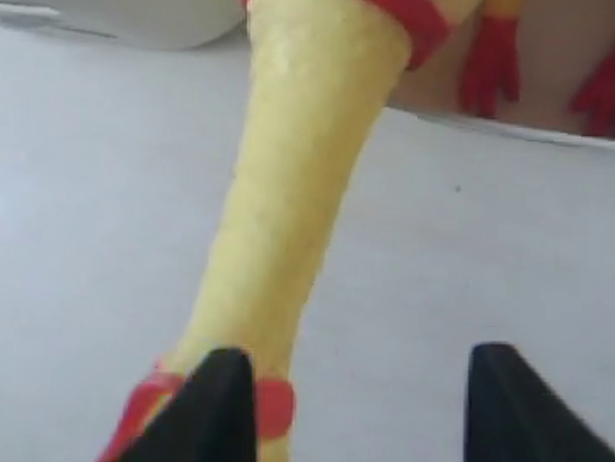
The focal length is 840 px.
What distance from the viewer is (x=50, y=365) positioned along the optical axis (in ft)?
1.320

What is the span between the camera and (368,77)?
19.0 centimetres

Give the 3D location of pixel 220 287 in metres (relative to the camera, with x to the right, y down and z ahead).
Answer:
(-0.017, 0.011, 0.168)

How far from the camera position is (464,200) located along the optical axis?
1.172 ft

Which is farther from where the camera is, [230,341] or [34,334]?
[34,334]

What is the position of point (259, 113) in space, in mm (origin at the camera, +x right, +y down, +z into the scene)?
(-10, -26, 184)

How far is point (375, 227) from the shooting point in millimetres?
367

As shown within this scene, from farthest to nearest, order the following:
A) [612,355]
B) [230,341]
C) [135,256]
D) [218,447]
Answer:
[135,256] → [612,355] → [230,341] → [218,447]

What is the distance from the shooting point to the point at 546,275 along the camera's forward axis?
34.9cm

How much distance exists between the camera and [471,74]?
34.5 centimetres

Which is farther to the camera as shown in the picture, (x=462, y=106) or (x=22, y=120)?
(x=22, y=120)

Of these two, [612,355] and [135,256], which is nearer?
[612,355]

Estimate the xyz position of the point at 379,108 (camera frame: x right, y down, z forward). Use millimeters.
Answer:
(17, -29, 198)

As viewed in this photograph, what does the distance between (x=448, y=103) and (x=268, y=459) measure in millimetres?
217

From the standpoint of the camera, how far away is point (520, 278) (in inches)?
13.85

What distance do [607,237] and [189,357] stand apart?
0.236m

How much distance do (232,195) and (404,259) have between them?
193 millimetres

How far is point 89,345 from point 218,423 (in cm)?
31.6

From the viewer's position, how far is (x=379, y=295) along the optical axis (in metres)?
0.367

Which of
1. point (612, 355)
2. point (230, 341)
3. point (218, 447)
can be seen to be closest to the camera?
point (218, 447)

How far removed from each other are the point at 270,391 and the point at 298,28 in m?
0.077

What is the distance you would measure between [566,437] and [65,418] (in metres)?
0.345

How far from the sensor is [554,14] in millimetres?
343
